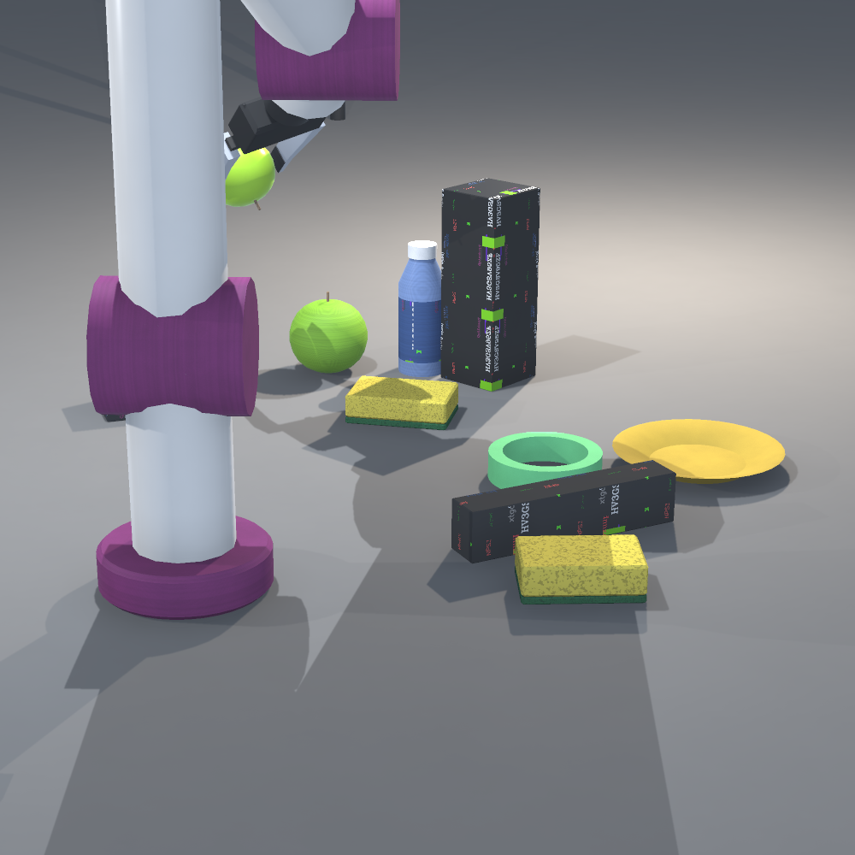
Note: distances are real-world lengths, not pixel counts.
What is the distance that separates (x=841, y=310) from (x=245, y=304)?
1.025 m

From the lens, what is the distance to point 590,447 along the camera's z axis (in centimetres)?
162.5

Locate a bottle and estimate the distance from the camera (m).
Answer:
(420,312), 1.865 m

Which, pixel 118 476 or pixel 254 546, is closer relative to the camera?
pixel 254 546

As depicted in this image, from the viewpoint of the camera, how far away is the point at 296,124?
5.192 feet

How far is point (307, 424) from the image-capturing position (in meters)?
1.751

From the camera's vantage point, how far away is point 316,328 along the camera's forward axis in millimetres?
1858

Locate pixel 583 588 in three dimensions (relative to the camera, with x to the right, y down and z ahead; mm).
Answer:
(117, 121, 1371)

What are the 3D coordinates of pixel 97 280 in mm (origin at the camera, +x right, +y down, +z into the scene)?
(-239, -106, 1323)

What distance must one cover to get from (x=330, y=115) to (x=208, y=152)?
6.672 ft

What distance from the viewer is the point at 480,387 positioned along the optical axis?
1853mm

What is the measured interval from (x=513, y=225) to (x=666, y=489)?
1.327ft

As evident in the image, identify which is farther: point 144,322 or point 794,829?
point 144,322

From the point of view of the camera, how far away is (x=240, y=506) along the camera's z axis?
155.5 cm

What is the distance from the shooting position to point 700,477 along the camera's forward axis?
1.577 meters

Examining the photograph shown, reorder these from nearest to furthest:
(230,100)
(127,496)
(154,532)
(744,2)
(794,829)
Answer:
(794,829)
(154,532)
(127,496)
(230,100)
(744,2)

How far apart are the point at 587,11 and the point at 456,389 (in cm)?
319.5

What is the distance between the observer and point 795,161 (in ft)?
9.657
